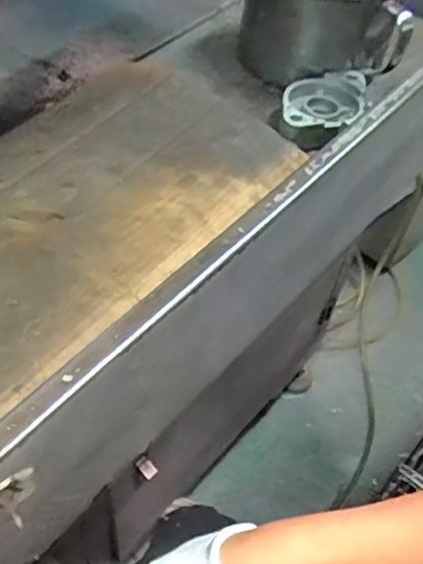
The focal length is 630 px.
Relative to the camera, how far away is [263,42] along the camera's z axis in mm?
571

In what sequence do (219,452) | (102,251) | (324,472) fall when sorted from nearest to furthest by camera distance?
(102,251), (219,452), (324,472)

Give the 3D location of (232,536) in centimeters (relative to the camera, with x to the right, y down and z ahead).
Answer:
(1.4, 15.5, 37.3)

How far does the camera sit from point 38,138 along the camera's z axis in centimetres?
47.7

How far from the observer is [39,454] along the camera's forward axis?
32.2 centimetres

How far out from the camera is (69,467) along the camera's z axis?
0.365 meters

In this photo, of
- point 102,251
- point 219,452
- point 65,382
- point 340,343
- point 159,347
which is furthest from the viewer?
point 340,343

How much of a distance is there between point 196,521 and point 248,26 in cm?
47.3

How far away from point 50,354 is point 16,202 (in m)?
0.125

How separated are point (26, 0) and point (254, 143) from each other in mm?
326

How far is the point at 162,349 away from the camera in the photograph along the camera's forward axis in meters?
0.383

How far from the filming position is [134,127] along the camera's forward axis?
49.3 cm

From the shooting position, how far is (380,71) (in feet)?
1.862

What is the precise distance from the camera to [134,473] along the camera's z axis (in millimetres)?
759

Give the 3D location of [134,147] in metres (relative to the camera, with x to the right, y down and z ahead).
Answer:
(-0.057, -0.097, 0.481)

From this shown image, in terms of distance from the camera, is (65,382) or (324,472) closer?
(65,382)

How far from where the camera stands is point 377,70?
22.34 inches

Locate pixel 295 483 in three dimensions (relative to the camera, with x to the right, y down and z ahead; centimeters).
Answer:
(17.4, 41.4, 127.7)

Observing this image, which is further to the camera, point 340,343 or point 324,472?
point 340,343

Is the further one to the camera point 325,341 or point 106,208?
point 325,341

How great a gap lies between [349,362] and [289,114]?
989 millimetres

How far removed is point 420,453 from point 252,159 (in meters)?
0.462

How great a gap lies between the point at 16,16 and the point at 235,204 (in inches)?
13.37
